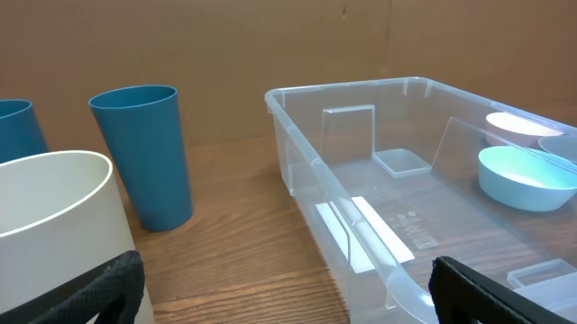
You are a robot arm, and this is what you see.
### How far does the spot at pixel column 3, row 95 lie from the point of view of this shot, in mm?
489 mm

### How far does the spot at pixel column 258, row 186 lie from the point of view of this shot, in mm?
459 mm

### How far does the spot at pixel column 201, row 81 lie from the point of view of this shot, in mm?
554 mm

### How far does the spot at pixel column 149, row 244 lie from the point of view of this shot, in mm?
350 mm

